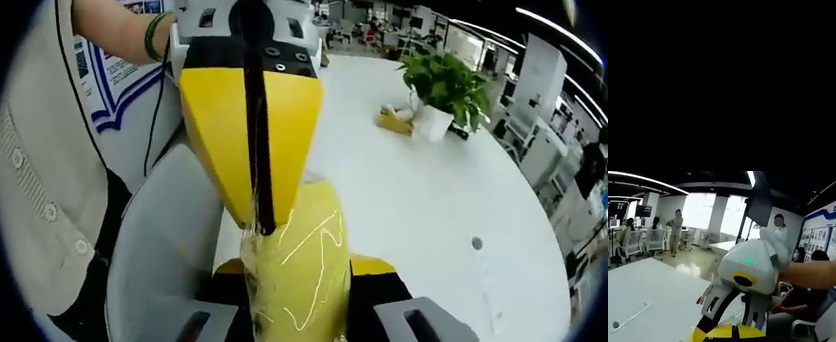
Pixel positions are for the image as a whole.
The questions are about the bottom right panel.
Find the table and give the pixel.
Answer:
(618,298)

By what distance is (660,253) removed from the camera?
3.581 m

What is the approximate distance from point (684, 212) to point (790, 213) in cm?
483.6

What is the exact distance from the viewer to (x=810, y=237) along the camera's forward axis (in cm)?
258.6

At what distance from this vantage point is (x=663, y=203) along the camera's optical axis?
5438 mm

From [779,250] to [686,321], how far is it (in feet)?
1.627

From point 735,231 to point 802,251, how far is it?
344.7 centimetres

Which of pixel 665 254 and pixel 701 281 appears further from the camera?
pixel 665 254

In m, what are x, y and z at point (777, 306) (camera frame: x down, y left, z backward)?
(0.509, -0.568, -1.018)

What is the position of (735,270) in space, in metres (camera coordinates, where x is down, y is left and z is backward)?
(0.015, -0.015, -0.123)

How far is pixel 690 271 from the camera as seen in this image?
2.762 meters

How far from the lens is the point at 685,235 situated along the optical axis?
462.1cm

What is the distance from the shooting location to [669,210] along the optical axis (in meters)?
5.361

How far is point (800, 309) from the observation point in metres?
0.784

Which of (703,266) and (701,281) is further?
(703,266)

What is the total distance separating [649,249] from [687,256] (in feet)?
5.099

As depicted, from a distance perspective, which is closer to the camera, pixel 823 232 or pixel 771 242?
pixel 771 242

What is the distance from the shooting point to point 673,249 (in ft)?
12.047

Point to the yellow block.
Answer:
[695, 337]
